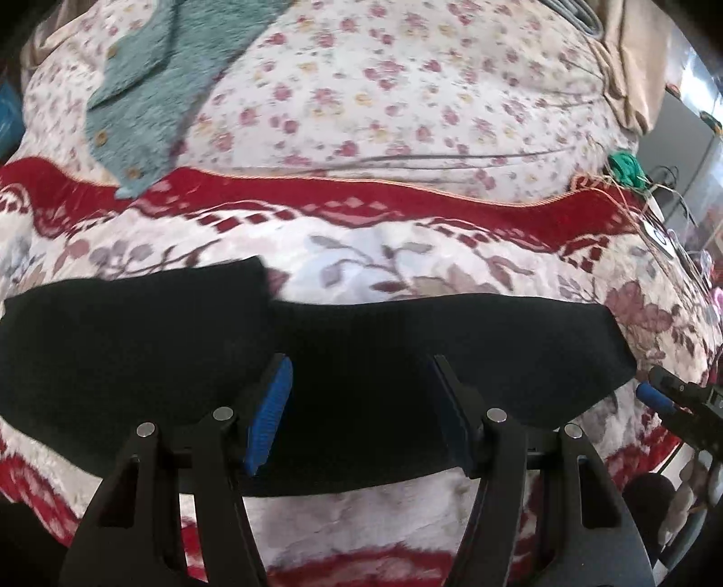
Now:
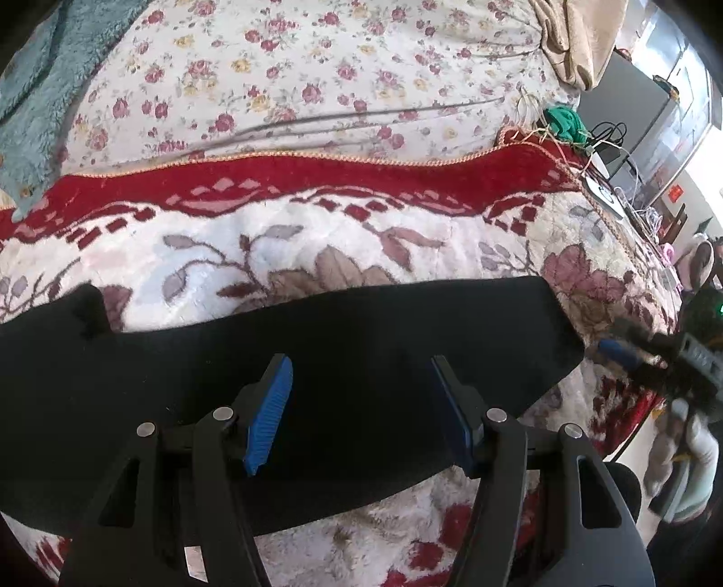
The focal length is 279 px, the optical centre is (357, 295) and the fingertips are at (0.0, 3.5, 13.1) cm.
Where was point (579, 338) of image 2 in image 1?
[633, 359]
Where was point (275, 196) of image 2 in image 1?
[402, 219]
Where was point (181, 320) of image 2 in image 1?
[343, 301]
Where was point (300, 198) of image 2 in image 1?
[422, 224]
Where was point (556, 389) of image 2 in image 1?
[613, 397]
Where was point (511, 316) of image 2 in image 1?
[584, 332]
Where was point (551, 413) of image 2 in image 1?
[609, 416]
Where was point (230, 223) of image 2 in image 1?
[370, 235]
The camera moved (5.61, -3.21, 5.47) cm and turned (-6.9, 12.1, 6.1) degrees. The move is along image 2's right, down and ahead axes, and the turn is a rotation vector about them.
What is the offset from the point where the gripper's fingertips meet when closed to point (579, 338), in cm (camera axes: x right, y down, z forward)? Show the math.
Same point in image 1: (633, 359)
Lens distortion: too large to triangulate
Depth ≈ 22.5 cm
Right of the camera ≈ 23.6 cm
Down from the camera ≈ 4.7 cm
From the fingertips = (right, down, depth) − fingertips = (23.6, 4.7, 22.5) − (0.0, 3.5, 13.1) = (23.6, 1.2, 9.4) cm
Is that point where the fingertips would close? no
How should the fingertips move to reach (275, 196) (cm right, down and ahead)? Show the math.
Same point in image 1: (402, 219)
Lens distortion: too large to triangulate
Depth ≈ 25.7 cm
Right of the camera ≈ -8.2 cm
Down from the camera ≈ -9.9 cm
From the fingertips = (right, down, depth) − fingertips = (-8.2, -9.9, 25.7) − (0.0, 3.5, 13.1) = (-8.2, -13.4, 12.6) cm
Is that point where the fingertips would close? no
